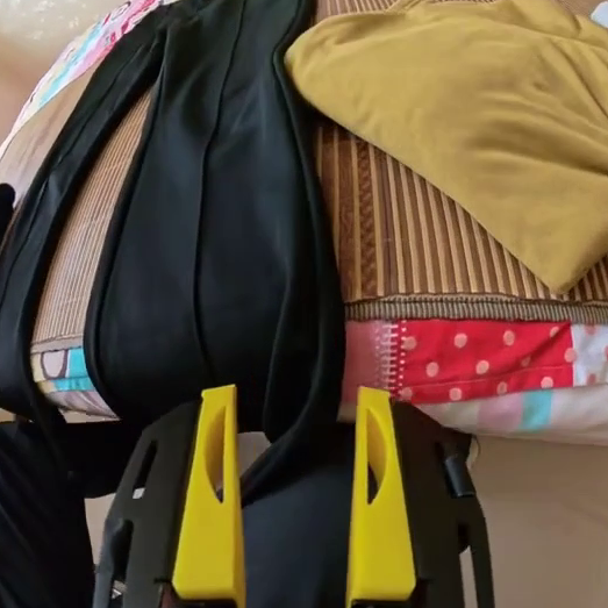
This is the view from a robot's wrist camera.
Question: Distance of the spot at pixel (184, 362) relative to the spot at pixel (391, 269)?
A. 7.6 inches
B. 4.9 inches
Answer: A

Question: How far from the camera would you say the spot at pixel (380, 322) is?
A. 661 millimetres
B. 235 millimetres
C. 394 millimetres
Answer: B

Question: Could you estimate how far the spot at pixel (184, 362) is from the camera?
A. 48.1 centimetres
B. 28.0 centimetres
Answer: B

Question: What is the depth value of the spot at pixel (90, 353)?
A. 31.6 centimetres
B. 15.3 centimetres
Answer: A

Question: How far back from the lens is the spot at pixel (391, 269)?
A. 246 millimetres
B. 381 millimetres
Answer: A

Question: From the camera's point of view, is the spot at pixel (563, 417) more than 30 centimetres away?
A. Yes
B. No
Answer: B

